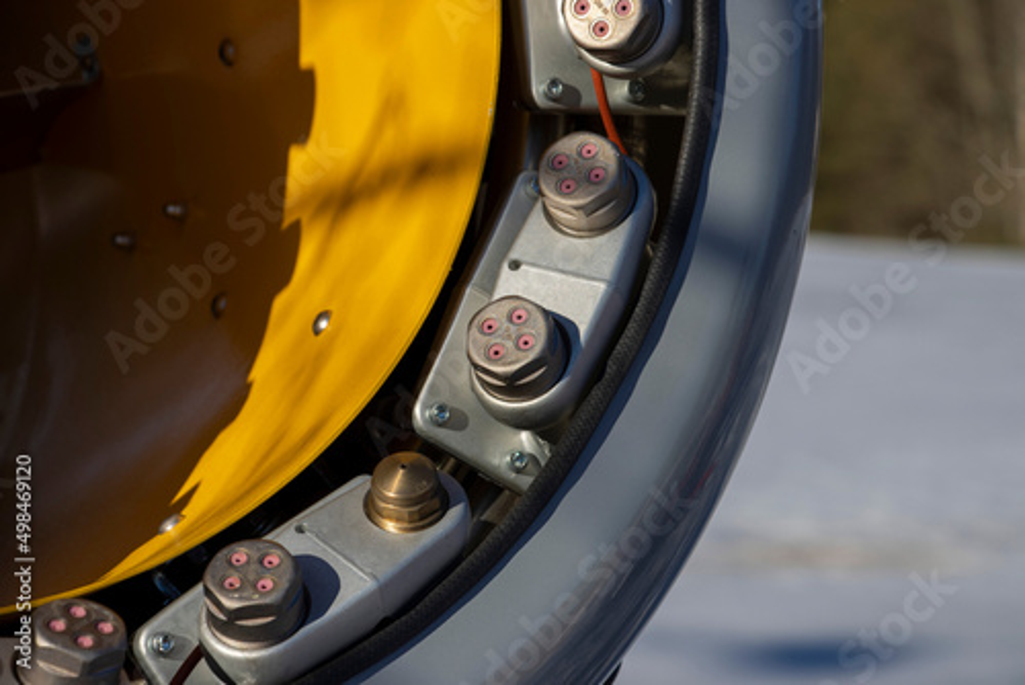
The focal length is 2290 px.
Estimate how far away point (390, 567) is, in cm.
85.3
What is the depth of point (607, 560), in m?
0.868
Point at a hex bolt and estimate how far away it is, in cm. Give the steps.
Position in the image: (253, 593)
Edge pixels: (253, 540), (253, 647)
Size in pixels = 647 - 540 = 107 px
Physical size: about 3.9 cm
Depth = focal length * physical size / size in pixels = 2290 * 3.9 / 107 = 83.5 cm
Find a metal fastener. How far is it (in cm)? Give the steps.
Position in the image: (404, 493)
Edge pixels: (382, 528), (427, 458)
Size in pixels = sqrt((427 - 382)^2 + (528 - 458)^2) = 83 px
Physical size: about 3.1 cm
Depth = focal length * physical size / size in pixels = 2290 * 3.1 / 83 = 85.5 cm
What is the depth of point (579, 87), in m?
0.927
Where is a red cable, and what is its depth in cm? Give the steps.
Position in the image: (605, 109)
Edge pixels: (593, 68), (620, 150)
Size in pixels = sqrt((620 - 593)^2 + (150 - 68)^2) = 86 px
Physical size: about 3.5 cm
Depth = focal length * physical size / size in pixels = 2290 * 3.5 / 86 = 93.2 cm
